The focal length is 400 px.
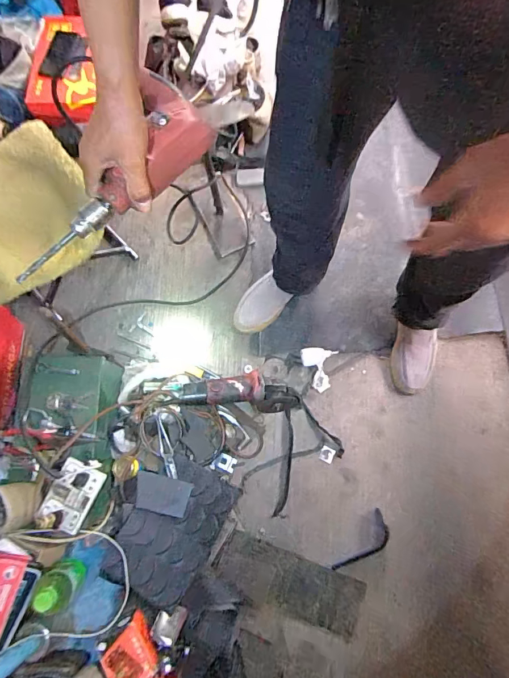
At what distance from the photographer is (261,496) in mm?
876

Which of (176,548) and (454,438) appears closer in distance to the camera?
(176,548)

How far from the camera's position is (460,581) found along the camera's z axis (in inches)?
33.18

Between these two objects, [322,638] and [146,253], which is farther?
[146,253]

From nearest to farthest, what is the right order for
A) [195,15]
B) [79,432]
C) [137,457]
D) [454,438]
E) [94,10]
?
[94,10]
[79,432]
[137,457]
[454,438]
[195,15]

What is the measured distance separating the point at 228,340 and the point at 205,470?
0.309 m

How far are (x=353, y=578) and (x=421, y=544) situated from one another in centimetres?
16.7

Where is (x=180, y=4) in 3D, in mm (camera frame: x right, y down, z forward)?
(-189, -854, 1026)

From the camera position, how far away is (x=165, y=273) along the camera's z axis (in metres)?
1.058

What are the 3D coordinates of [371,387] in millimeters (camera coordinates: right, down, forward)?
(277, 115, 950)

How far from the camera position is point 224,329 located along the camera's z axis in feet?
3.291

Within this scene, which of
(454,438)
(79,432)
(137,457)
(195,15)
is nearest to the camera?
(79,432)

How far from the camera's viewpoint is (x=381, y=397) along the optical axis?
94.4 cm

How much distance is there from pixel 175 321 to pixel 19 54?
2.613 ft

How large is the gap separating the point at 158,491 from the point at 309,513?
32.6 centimetres

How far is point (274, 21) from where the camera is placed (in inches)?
43.90

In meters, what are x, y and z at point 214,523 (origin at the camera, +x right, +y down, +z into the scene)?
(-0.081, 0.374, 0.814)

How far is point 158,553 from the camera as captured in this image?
768 mm

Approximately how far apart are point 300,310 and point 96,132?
66.7 centimetres

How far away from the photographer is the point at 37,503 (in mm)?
693

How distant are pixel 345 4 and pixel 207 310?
27.90 inches

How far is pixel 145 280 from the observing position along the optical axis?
105.5cm

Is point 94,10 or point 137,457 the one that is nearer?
point 94,10
